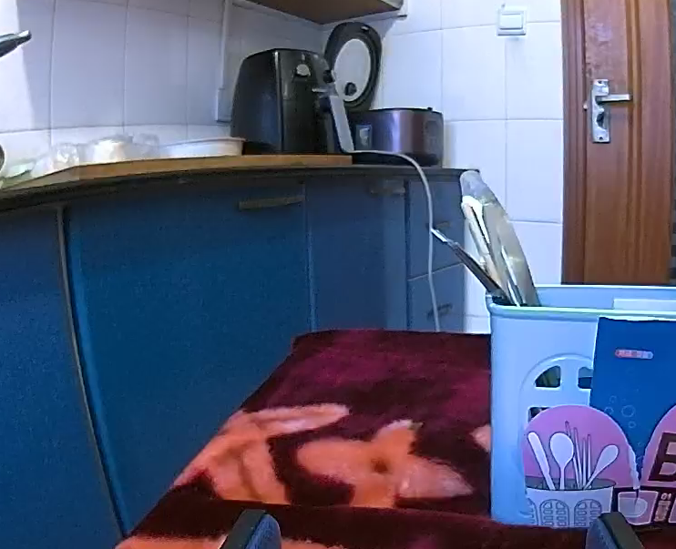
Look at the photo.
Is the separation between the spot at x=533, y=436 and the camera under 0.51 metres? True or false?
true
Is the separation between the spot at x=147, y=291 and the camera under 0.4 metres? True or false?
false
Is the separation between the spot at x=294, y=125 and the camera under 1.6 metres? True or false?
true
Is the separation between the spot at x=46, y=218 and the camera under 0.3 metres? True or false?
false
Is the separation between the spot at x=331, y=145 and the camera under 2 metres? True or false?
true
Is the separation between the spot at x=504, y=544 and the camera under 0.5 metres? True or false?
true
